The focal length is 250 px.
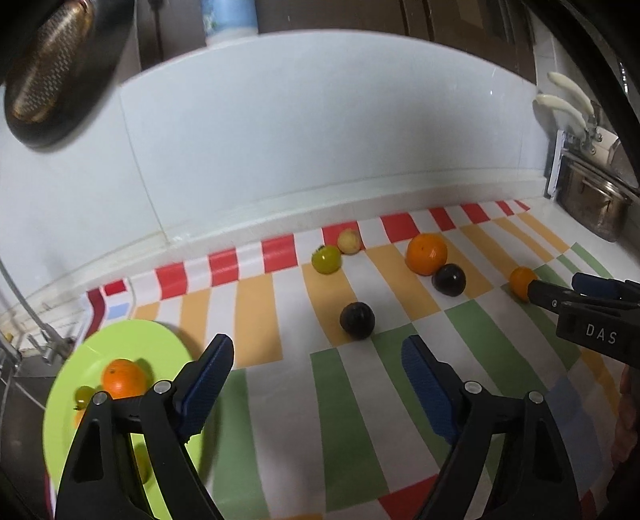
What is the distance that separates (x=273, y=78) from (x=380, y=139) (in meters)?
0.14

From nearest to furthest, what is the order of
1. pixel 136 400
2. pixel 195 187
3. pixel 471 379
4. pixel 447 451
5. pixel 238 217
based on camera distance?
1. pixel 136 400
2. pixel 447 451
3. pixel 471 379
4. pixel 195 187
5. pixel 238 217

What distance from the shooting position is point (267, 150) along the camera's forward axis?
0.23 m

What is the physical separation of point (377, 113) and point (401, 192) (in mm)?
104

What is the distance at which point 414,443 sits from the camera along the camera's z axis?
0.12 metres

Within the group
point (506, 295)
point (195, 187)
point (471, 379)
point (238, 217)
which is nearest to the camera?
point (471, 379)

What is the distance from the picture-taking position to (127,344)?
18.0 centimetres

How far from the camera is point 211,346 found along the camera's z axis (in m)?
0.10

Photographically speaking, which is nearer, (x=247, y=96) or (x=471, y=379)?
(x=471, y=379)

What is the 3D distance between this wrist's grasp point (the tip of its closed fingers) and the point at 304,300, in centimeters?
9.5

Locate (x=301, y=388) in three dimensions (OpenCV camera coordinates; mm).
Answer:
(-11, 81, 157)

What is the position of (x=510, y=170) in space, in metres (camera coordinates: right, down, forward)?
(0.355, -0.186, 0.319)

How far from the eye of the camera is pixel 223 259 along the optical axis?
267 mm

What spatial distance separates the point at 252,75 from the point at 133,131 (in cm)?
13.7

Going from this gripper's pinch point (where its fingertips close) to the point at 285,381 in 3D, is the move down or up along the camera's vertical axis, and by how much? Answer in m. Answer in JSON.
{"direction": "down", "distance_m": 0.044}

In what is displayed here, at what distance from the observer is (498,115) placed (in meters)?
0.25

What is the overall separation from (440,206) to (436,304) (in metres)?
0.18

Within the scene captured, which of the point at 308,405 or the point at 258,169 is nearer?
the point at 308,405

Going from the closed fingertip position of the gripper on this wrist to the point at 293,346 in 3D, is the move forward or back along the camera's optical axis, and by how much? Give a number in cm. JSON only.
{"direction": "forward", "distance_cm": 5.6}

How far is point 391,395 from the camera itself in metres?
0.14

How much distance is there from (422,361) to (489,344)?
120 mm

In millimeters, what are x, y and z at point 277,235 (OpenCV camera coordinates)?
(-46, -42, 279)

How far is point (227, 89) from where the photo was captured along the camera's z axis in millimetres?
181

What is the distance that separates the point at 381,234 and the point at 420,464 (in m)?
0.24

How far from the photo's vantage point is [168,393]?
0.06 meters

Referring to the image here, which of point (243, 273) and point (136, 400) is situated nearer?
point (136, 400)

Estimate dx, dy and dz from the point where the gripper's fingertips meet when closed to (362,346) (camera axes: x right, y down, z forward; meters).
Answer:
(0.035, 0.022, 0.048)
